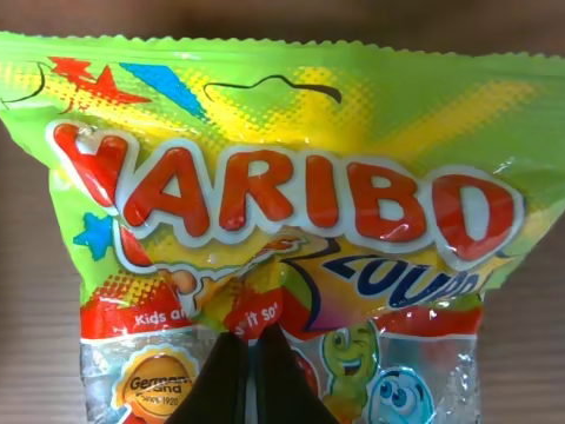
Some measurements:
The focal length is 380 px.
The image puts the spot at pixel (536, 396) at a depth of 6.1 inches.
The image puts the spot at pixel (193, 402) at a depth of 2.4 inches.
The distance between the lens and the spot at pixel (487, 298) is 6.1 inches.
From the look of it, the spot at pixel (290, 192) is 3.7 inches from the camera.
The distance of the spot at pixel (487, 298) from the spot at pixel (246, 345) is about 4.5 inches.
